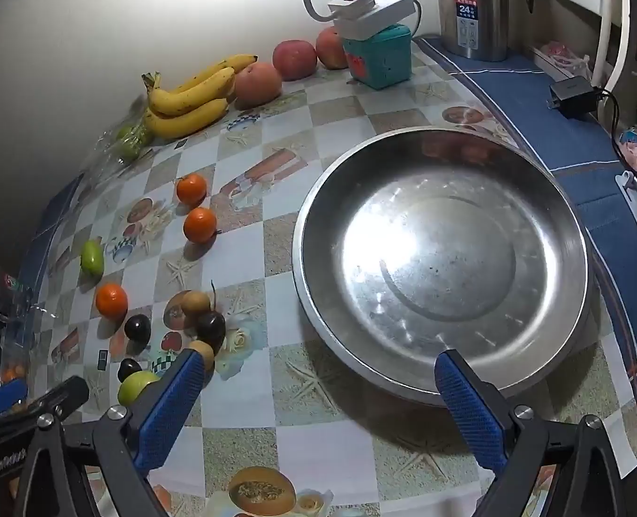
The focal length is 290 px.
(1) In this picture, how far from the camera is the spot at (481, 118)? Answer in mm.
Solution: 272mm
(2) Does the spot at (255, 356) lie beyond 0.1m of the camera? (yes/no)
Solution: yes
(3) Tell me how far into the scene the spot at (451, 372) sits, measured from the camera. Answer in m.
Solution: 0.092m
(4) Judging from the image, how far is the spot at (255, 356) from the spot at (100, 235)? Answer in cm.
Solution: 35.8cm
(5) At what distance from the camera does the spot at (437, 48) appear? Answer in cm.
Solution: 38.6cm
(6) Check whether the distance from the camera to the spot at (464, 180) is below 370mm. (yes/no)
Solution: yes
